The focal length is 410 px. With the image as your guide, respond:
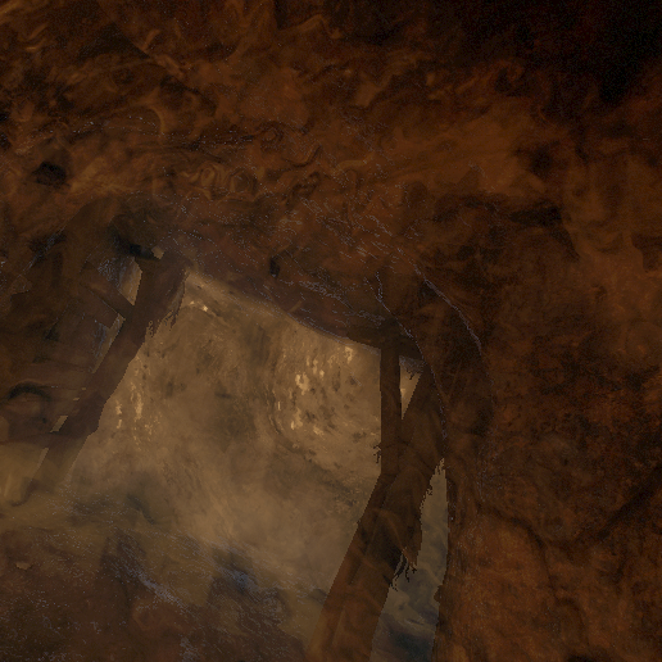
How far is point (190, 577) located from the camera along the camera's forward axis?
5.62 metres

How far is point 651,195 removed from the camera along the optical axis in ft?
7.63

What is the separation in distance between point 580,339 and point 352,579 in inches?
127

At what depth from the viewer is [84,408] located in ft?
20.8

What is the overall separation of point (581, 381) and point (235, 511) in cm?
751

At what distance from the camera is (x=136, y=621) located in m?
4.29

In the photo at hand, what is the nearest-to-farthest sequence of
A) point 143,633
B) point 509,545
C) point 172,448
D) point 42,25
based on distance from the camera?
point 42,25 → point 509,545 → point 143,633 → point 172,448

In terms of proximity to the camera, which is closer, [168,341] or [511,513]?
[511,513]

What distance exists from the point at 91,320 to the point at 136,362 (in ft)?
8.10

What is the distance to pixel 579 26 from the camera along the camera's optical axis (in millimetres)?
1757

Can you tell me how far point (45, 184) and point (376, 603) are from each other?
501 cm

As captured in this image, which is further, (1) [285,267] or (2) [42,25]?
(1) [285,267]

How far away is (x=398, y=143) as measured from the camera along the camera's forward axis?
8.68 feet

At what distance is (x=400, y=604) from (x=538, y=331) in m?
8.17

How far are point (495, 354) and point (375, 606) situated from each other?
273 cm

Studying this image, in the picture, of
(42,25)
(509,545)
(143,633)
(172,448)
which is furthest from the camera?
(172,448)

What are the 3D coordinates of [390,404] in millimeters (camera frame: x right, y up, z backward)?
(670, -856, -4750)

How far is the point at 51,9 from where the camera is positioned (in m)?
2.47

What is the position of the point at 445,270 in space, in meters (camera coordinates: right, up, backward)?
(0.92, 0.49, -3.43)

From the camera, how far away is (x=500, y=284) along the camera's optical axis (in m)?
3.31

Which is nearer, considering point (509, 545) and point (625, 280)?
point (625, 280)

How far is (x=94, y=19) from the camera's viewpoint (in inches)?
100

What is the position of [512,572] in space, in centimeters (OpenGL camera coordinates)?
(127, -171, -293)
